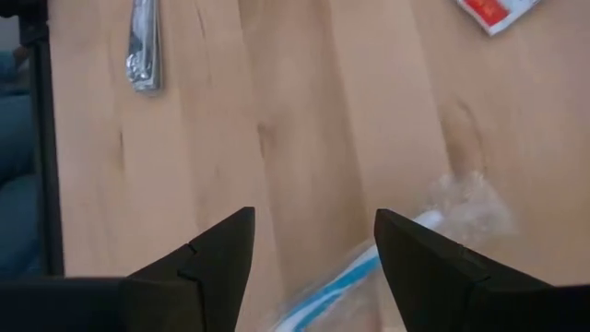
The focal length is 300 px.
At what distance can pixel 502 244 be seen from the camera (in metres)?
0.131

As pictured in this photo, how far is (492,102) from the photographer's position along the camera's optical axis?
137mm

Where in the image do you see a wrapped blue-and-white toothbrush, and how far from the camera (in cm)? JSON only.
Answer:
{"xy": [355, 280], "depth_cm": 14.4}

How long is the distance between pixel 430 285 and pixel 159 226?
15.5cm

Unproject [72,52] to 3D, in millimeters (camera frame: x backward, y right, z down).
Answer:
(-210, -155, -82)

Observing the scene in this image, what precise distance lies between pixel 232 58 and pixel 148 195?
97 millimetres

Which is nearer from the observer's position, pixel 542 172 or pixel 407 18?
pixel 542 172

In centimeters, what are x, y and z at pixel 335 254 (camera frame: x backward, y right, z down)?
(-15.0, 2.1, 4.3)

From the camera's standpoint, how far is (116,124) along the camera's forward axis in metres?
0.193

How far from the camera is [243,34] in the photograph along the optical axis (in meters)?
0.175

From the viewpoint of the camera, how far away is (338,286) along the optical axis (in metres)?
0.143

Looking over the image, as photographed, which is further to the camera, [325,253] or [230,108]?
[230,108]

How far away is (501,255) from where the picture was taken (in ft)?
0.430

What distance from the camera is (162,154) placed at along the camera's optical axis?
0.182m

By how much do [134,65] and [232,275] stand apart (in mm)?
155

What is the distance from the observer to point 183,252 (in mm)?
71

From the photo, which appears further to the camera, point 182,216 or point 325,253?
point 182,216

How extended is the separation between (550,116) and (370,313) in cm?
12.1
